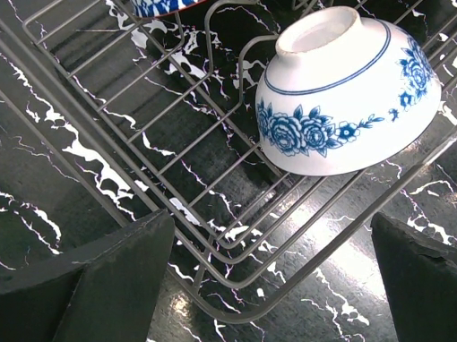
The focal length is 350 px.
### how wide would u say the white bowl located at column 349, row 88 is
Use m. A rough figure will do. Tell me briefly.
Looks like 0.10m.

